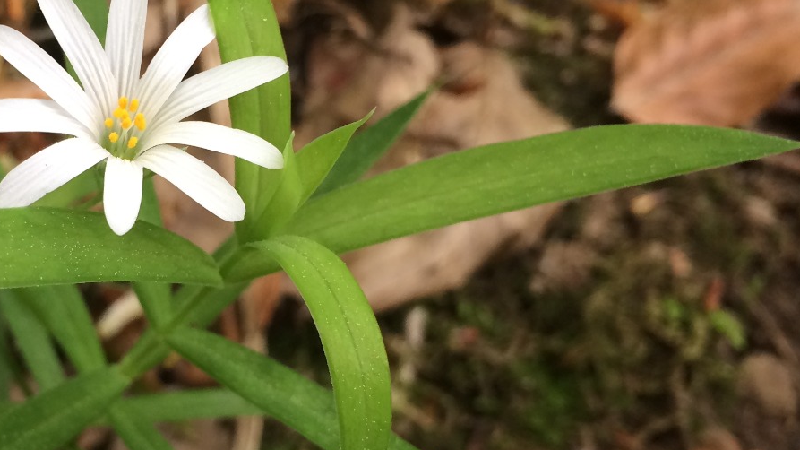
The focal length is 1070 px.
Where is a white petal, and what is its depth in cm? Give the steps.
Location: (217, 141)
Opposite edges: (141, 134), (283, 156)
Size in the image = sqrt((283 - 141)^2 + (156 - 134)^2) = 144 px
True size: about 1.0 cm
Distance from the camera = focal length * true size / size in the image = 1070 * 1.0 / 144 = 7.4 cm
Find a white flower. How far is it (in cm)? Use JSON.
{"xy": [124, 106], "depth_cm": 8.7}
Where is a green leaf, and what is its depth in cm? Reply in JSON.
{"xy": [509, 180], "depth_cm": 8.6}
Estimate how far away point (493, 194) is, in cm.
8.6
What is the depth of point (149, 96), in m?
0.09
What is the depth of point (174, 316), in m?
0.10
